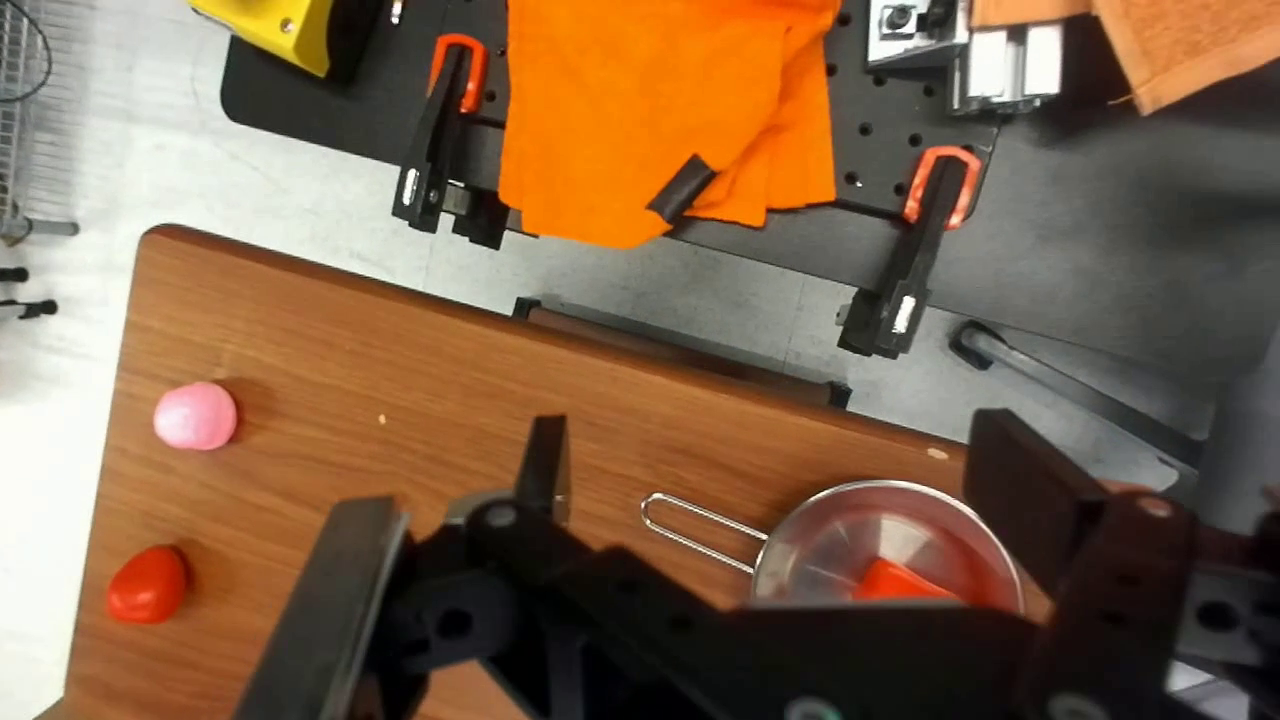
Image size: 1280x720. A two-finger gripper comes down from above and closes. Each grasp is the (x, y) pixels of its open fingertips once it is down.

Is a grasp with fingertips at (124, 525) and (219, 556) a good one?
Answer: No

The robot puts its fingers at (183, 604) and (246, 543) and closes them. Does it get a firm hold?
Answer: No

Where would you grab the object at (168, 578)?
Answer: [[145, 533], [189, 625]]

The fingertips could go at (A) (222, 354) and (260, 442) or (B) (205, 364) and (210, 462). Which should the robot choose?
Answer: B

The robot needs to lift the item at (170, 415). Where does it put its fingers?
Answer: [[199, 367], [223, 461]]

